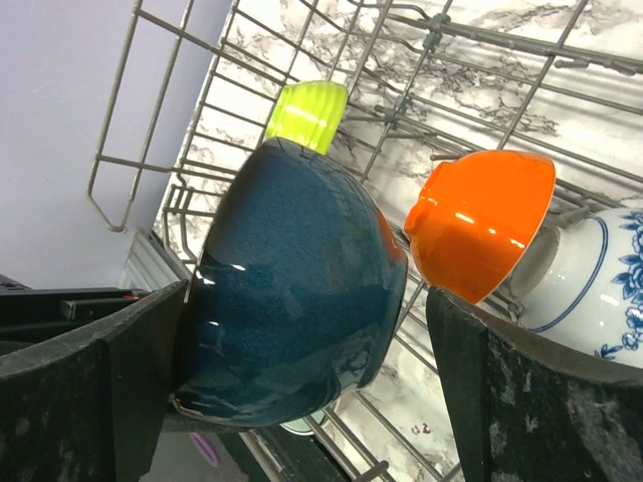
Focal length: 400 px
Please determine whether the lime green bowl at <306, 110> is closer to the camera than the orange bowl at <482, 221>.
no
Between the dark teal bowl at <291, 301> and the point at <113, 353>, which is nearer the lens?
The point at <113, 353> is the nearer one.
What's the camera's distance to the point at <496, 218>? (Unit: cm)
Somewhere near 22.5 centimeters.
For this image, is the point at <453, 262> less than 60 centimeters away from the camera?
yes
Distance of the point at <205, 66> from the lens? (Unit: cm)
Looks like 68.5 centimeters.
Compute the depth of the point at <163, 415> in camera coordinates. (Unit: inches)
About 4.8 inches from the camera.
